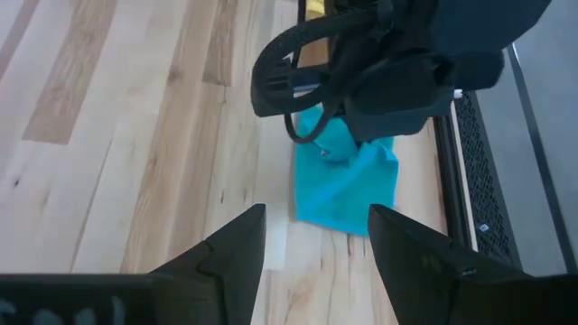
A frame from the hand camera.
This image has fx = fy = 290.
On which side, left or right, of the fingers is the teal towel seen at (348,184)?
right

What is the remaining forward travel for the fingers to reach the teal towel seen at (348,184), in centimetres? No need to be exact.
approx. 26 centimetres

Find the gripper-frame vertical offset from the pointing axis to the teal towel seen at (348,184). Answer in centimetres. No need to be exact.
down: 11 centimetres

